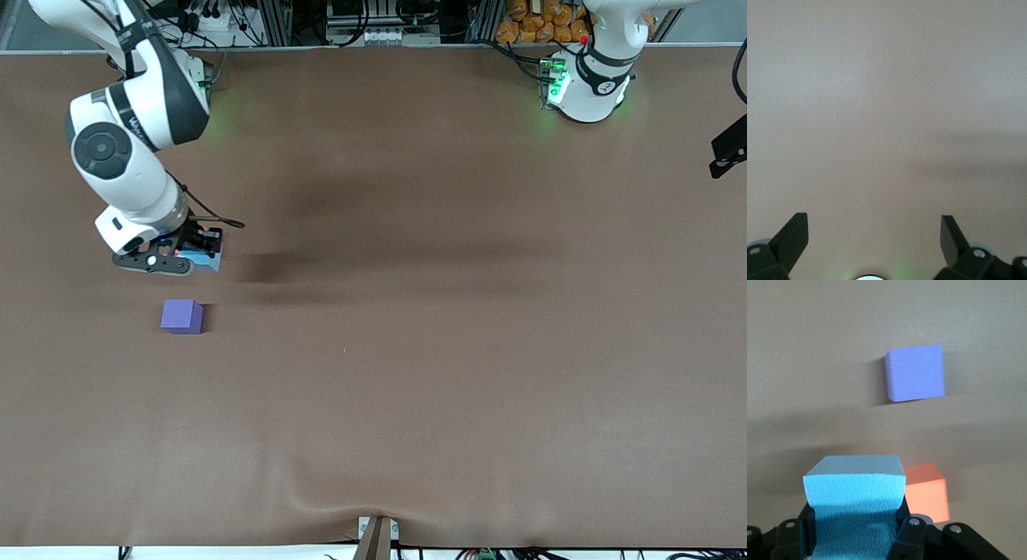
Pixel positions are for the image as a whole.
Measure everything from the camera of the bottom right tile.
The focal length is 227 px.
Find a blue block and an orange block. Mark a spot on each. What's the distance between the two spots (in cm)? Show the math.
Blue block: at (854, 505), depth ≈ 13.2 cm
Orange block: at (928, 494), depth ≈ 28.2 cm
Gap in the image plane ≈ 9.0 cm
Depth gap = 28.2 - 13.2 = 15.0 cm
Distance = √(gap in the image plane² + depth gap²) = √(9.0² + 15.0²) = 17.5 cm
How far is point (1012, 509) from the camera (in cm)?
35.4
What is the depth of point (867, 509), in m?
0.132
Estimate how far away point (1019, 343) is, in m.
0.311
